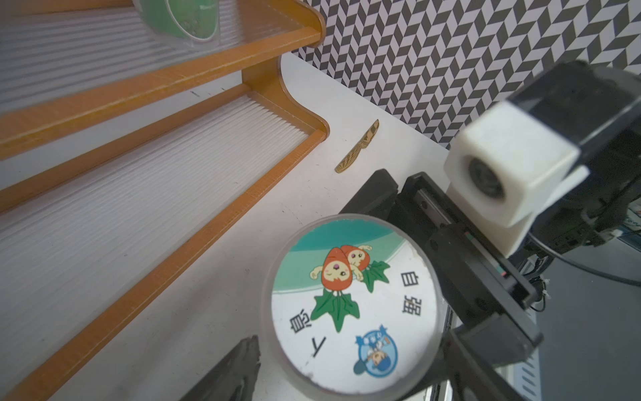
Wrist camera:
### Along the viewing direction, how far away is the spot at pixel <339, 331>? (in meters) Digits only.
0.082

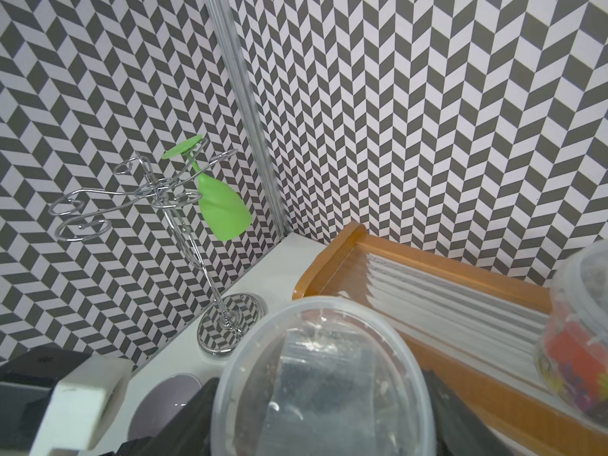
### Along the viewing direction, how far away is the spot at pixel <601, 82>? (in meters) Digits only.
0.275

